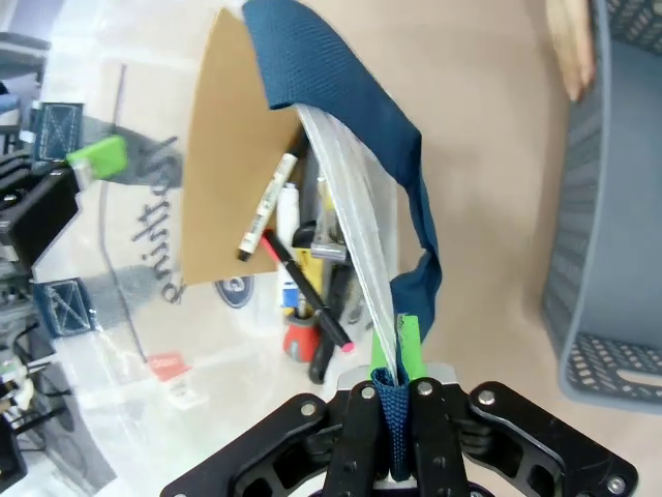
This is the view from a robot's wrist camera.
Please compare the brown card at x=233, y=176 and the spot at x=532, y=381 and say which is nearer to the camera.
Pretty sure it's the brown card at x=233, y=176.
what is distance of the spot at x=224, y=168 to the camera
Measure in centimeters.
Roughly 21.9 centimeters from the viewpoint.
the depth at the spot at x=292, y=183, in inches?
The depth is 9.9 inches.
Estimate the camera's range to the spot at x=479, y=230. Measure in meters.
Roughly 0.296 meters from the viewpoint.
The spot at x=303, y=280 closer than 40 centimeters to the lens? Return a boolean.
True
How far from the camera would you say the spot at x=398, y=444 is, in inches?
About 3.8 inches from the camera.
